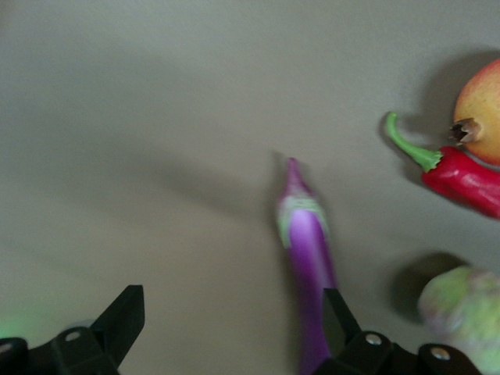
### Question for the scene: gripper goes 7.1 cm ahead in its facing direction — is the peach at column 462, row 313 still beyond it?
No.

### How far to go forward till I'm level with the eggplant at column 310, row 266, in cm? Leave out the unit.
7.7

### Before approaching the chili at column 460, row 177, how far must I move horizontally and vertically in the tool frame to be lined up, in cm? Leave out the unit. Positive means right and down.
(15.8, -6.7)

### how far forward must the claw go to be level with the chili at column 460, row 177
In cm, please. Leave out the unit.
5.5

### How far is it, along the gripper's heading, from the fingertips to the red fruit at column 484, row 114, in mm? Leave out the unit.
32

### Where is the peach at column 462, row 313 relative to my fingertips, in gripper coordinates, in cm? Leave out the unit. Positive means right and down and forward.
(16.1, 3.1, 5.0)

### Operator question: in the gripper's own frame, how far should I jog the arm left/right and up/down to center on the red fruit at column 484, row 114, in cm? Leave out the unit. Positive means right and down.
(15.5, -10.7)

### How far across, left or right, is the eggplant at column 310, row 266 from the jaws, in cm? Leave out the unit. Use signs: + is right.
5.6

